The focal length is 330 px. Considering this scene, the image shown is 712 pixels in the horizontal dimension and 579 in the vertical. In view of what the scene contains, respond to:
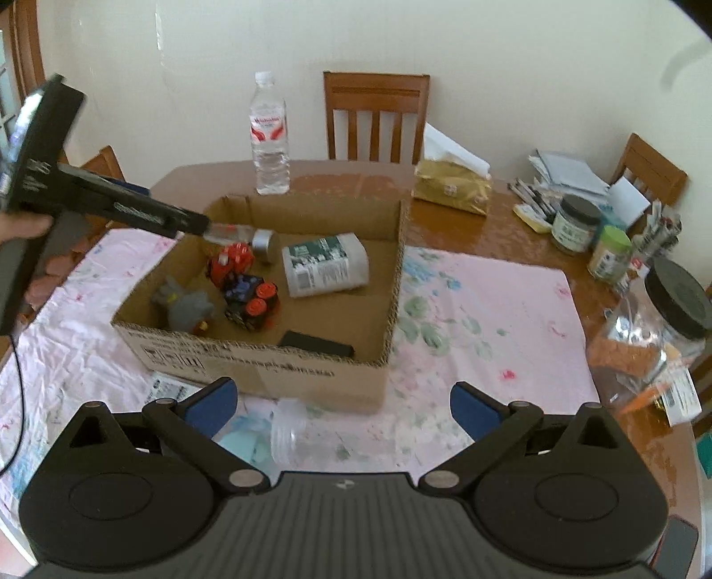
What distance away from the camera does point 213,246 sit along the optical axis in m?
0.385

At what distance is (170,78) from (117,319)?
56.35 inches

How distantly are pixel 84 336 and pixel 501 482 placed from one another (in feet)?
1.523

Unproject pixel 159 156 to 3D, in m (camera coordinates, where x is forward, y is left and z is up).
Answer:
(1.384, 0.946, 0.760)

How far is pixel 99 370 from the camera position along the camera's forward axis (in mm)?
300

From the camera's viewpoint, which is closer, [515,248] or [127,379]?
[127,379]

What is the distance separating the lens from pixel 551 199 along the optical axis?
52.9 centimetres

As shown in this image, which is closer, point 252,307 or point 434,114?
point 252,307

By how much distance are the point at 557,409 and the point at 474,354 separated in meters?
0.107

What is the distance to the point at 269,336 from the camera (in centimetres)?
32.2

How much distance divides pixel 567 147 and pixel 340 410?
1.437 m

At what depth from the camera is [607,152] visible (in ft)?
3.264

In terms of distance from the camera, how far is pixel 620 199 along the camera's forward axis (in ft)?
2.935

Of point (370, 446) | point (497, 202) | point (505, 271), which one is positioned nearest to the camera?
point (370, 446)

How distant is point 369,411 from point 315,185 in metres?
0.452

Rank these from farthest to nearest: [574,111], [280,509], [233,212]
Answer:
1. [574,111]
2. [233,212]
3. [280,509]

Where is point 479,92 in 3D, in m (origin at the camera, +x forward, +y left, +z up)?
(0.996, -0.513, 0.811)

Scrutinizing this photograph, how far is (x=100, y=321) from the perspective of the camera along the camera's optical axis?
0.349 meters

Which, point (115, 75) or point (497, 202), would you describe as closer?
point (497, 202)

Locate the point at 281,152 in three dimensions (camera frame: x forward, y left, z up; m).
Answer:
(0.512, 0.106, 0.257)

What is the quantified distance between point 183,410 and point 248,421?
0.654 feet

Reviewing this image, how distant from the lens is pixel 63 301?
1.244ft

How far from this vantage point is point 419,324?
34.8 centimetres
